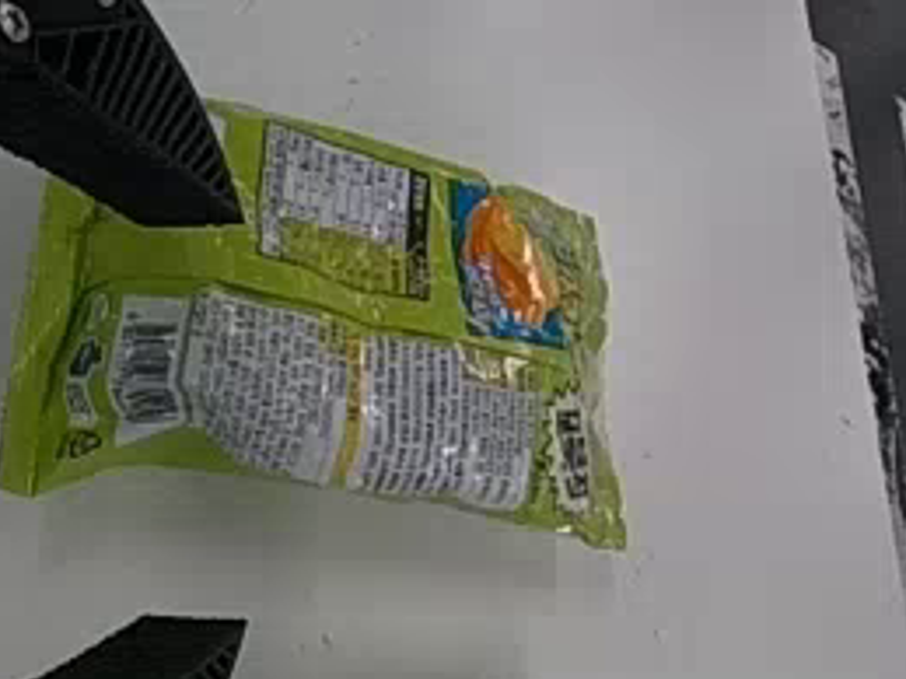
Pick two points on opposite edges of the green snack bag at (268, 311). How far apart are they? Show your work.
Real span ~ 22.7 cm
Endpoints: (28, 290), (603, 342)
Span in the image = sqrt((603 - 28)**2 + (342 - 290)**2) = 577 px
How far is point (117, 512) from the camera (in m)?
0.256
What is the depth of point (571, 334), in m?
0.330
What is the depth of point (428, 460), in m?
0.266
